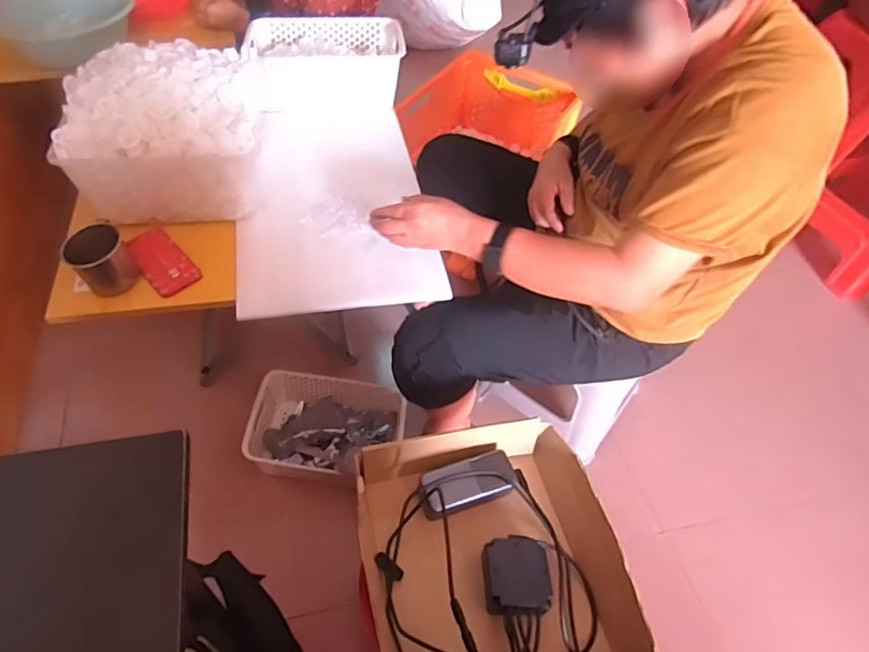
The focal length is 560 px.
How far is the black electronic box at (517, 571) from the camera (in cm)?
69.7
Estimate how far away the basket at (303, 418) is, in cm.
114.1
